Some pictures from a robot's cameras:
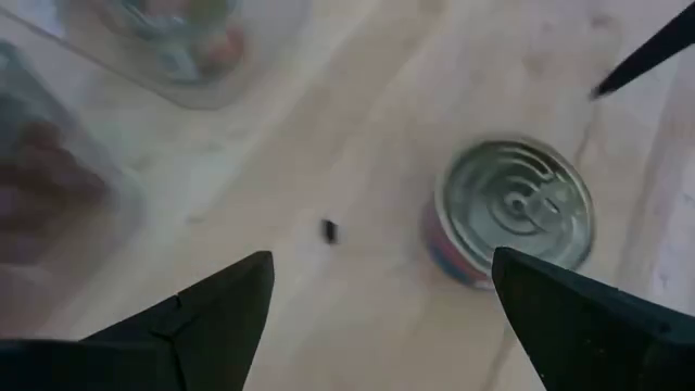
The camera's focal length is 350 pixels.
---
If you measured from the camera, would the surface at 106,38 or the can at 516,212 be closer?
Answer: the can at 516,212
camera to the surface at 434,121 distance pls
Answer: 248 mm
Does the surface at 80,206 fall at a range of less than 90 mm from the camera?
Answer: no
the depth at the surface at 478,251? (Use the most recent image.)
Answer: 179 mm
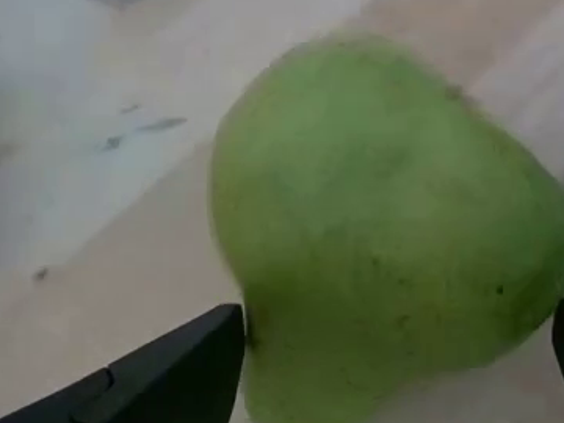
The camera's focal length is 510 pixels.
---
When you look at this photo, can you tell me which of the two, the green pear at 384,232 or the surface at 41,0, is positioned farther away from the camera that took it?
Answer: the surface at 41,0
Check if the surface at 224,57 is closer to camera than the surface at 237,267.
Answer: no
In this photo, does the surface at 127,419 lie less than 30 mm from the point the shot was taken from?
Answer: no
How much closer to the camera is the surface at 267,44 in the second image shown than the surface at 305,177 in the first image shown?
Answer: 36 mm
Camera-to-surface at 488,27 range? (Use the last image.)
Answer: 164 mm
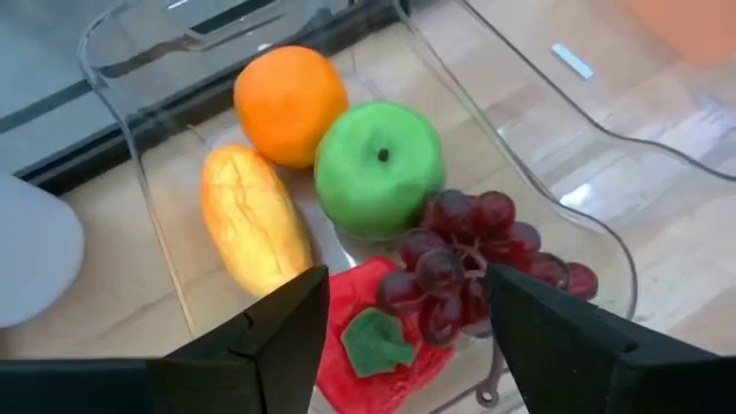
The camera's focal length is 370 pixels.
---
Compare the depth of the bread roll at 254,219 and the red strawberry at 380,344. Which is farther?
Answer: the bread roll
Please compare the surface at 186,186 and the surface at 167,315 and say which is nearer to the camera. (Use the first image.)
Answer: the surface at 167,315
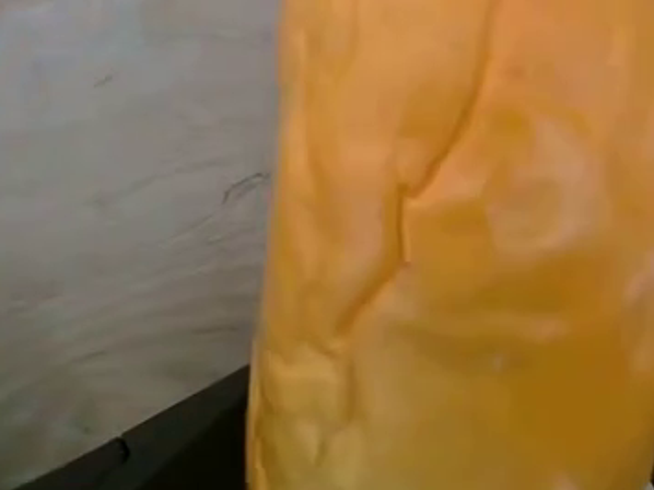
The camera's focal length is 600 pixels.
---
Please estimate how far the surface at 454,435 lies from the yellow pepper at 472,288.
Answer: 19 mm
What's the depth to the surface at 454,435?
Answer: 73 mm
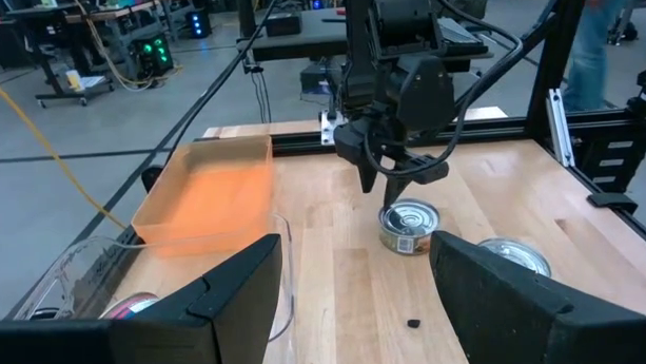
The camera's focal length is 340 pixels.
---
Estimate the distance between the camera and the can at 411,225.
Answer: 475 mm
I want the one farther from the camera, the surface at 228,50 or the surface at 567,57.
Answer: the surface at 228,50
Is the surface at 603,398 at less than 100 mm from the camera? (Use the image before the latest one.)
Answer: yes
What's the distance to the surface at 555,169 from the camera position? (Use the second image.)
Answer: 146 mm
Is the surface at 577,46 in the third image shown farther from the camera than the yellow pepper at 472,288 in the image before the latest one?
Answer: yes
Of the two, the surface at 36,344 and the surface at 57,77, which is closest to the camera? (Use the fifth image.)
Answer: the surface at 36,344
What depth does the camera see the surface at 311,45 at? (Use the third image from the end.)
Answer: 303 mm
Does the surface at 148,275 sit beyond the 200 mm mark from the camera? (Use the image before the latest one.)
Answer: no
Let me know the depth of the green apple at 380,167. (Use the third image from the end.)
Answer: 200 mm
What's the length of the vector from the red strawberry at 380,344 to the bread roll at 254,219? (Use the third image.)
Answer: 102 mm
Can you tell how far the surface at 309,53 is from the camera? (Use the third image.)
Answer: 236 mm
